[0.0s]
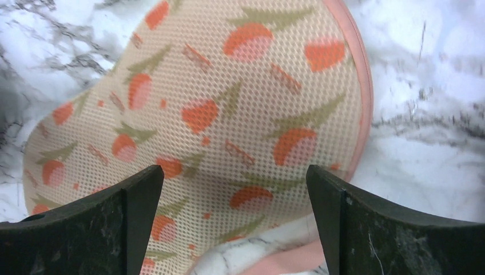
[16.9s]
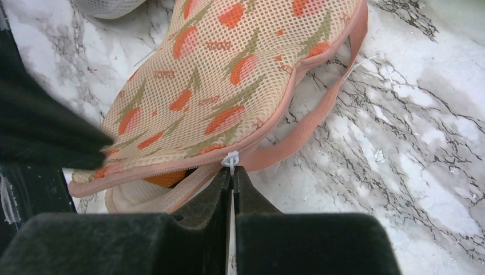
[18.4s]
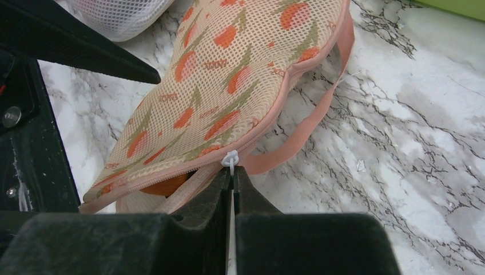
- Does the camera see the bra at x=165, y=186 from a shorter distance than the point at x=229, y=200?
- no
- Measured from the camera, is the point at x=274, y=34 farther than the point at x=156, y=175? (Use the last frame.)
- yes
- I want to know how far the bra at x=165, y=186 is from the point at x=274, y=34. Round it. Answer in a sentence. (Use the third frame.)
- Measured point to point, the bra at x=165, y=186 and the point at x=274, y=34 are 14 cm apart.
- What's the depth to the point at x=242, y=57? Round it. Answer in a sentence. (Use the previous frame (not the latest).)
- The distance from the camera to the point at x=242, y=57 is 18 cm.
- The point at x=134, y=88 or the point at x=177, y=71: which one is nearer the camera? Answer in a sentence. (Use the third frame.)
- Depth-wise, of the point at x=134, y=88 and the point at x=177, y=71, the nearer is the point at x=177, y=71.
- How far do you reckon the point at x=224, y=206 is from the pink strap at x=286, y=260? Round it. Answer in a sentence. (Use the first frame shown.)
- From the point at x=224, y=206 to the pink strap at x=286, y=260 it is 8 cm.
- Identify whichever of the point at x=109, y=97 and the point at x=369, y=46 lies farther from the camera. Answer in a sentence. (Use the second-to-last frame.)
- Of the pair the point at x=109, y=97 and the point at x=369, y=46, the one farther out is the point at x=109, y=97.
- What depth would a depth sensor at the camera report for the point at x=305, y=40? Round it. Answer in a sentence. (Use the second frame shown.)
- The point at x=305, y=40 is at a depth of 18 cm.
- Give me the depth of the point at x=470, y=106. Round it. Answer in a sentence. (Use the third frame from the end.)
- The camera sees the point at x=470, y=106 at a depth of 15 cm.
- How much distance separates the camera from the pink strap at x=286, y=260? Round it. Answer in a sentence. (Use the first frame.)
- Relative to the camera, the pink strap at x=286, y=260 sits at a depth of 20 cm.
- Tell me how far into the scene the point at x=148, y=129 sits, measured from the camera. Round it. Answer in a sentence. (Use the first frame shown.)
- The point at x=148, y=129 lies at roughly 17 cm from the camera.
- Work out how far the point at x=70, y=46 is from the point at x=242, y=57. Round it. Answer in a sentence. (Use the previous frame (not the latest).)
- Between the point at x=70, y=46 and the point at x=242, y=57, the distance is 24 cm.
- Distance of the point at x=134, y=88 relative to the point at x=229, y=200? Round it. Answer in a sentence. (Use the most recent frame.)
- Taking depth into account, the point at x=229, y=200 and the point at x=134, y=88 are 26 cm apart.
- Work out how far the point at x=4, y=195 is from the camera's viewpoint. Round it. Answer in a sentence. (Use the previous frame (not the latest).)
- The camera is separated from the point at x=4, y=195 by 27 cm.
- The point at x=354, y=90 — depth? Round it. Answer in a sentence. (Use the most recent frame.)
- The point at x=354, y=90 appears at a camera distance of 24 cm.
